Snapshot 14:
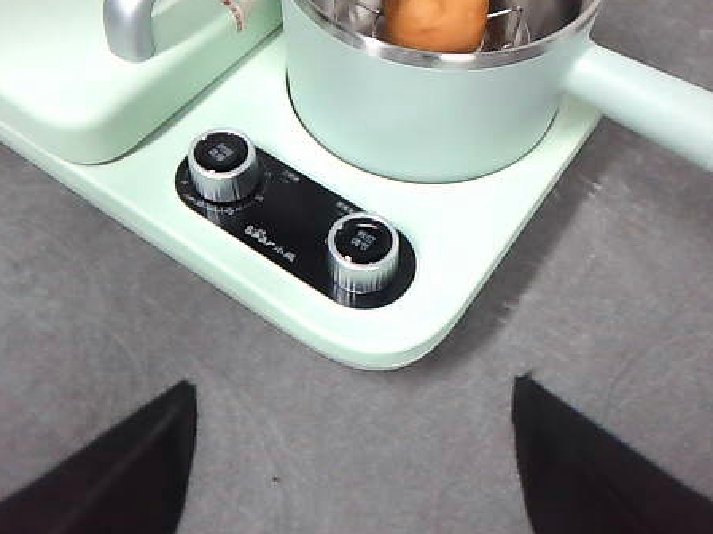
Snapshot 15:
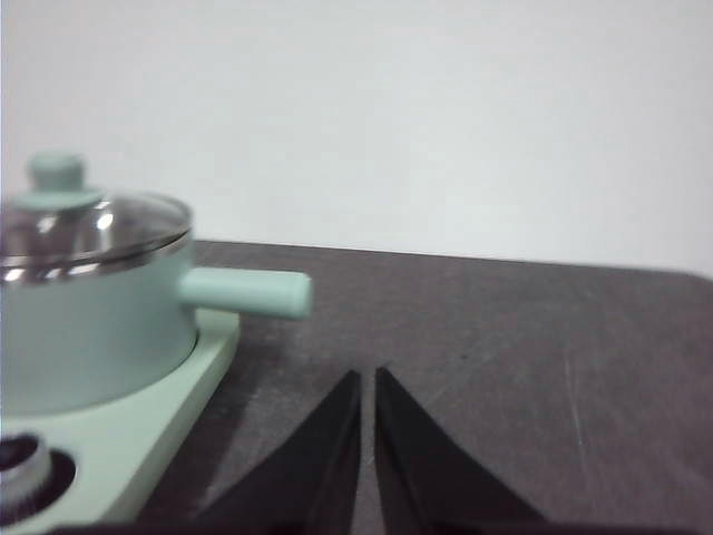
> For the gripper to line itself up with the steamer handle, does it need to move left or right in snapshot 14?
right
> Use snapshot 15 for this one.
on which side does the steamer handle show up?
left
